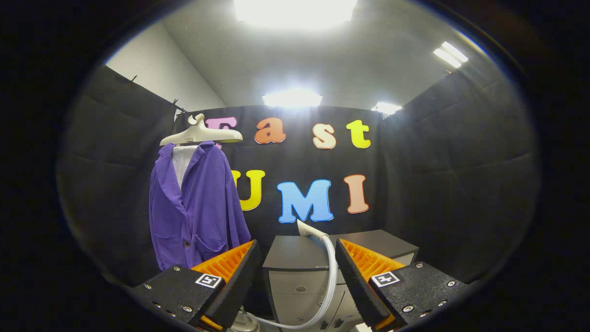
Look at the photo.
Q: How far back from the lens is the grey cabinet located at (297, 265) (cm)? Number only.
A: 36.9
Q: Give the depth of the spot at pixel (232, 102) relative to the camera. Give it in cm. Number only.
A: 350.8
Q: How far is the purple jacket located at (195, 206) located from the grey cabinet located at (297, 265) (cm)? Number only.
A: 36.5
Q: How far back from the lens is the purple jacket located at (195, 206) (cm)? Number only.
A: 41.1
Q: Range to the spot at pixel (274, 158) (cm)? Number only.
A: 109.0
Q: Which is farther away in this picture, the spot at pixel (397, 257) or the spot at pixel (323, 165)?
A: spot at pixel (323, 165)
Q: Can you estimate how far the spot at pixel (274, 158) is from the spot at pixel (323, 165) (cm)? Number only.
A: 33.9
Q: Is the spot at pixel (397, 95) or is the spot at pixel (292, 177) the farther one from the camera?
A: spot at pixel (397, 95)
